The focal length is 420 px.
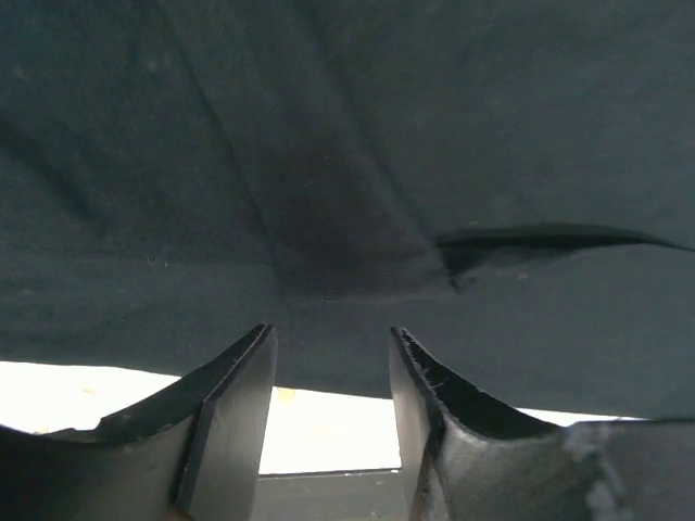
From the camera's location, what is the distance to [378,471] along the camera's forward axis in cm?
30.5

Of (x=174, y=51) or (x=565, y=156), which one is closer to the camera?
(x=174, y=51)

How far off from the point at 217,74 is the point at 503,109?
10.1 centimetres

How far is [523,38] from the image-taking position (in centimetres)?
14.2

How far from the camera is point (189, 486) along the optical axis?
69 mm

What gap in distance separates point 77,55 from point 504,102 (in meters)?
0.141

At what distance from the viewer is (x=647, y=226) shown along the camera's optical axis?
20.3 centimetres

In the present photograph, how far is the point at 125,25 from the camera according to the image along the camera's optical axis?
0.122 meters

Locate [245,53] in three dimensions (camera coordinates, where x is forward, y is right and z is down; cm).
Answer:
(13.1, -3.4, -6.6)

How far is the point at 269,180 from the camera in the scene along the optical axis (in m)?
0.157

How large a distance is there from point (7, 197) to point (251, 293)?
0.094m

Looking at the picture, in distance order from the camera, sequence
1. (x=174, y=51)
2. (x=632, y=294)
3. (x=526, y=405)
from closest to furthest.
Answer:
(x=174, y=51)
(x=632, y=294)
(x=526, y=405)

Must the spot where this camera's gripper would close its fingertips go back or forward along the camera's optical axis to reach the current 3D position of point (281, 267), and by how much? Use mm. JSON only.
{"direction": "forward", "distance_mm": 34}

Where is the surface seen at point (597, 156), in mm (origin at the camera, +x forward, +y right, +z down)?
(174, 101, -45)

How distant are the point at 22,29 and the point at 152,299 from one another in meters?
0.104

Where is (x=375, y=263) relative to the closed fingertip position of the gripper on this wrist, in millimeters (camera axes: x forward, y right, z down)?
(40, 17, -25)

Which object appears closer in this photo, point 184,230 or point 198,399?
point 198,399

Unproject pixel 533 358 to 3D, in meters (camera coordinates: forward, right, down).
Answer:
(0.251, 0.107, 0.056)

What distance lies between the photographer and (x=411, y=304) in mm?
210

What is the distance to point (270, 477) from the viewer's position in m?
0.285

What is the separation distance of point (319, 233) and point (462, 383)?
97mm

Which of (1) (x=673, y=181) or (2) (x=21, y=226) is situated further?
(1) (x=673, y=181)

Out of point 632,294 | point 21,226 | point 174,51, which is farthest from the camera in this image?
point 632,294

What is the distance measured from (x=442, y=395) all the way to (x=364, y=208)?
100 millimetres

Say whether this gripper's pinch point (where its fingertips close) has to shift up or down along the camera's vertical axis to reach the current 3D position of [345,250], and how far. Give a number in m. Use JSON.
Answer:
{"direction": "up", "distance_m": 0.030}

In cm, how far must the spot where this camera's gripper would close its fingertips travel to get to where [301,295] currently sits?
5.0

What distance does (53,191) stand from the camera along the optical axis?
148 millimetres
